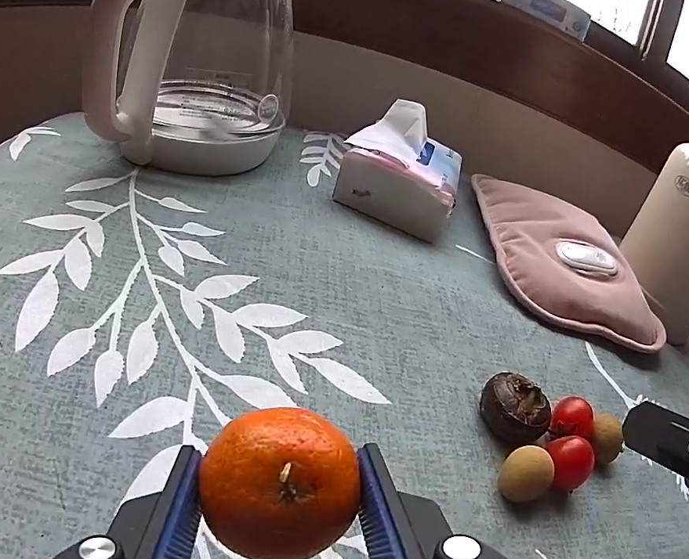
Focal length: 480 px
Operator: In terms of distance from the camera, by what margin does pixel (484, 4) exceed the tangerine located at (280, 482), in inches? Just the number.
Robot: 16.0
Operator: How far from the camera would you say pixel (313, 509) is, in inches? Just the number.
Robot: 3.8
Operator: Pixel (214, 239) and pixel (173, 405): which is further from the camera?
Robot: pixel (214, 239)
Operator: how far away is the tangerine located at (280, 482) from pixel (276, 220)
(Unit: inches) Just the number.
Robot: 10.0
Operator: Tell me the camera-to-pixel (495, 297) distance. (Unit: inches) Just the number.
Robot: 13.4
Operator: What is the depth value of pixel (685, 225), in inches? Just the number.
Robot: 15.1
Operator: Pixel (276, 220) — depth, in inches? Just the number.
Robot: 13.1
